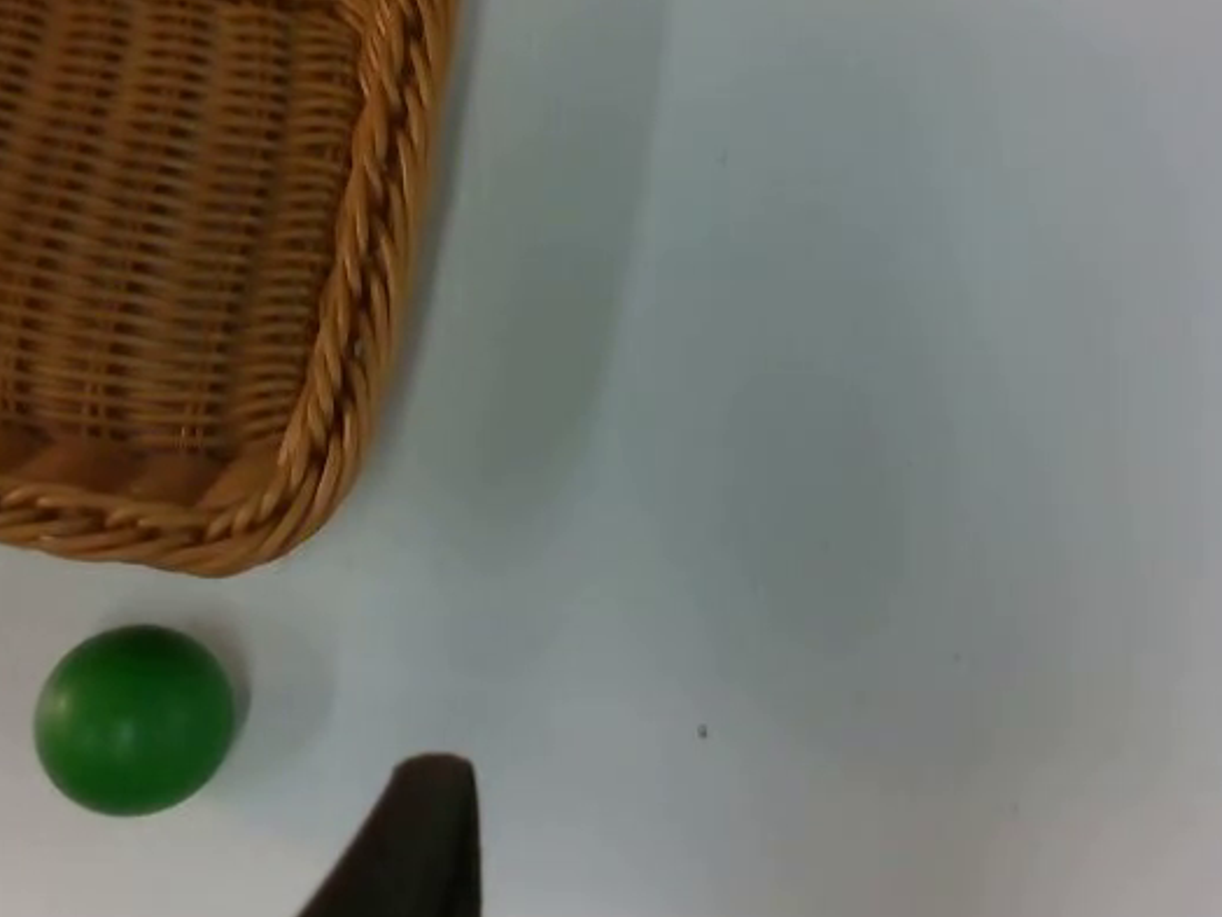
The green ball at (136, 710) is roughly 4.4 cm across.
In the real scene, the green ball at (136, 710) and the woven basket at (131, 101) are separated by 16.4 cm, point to point.
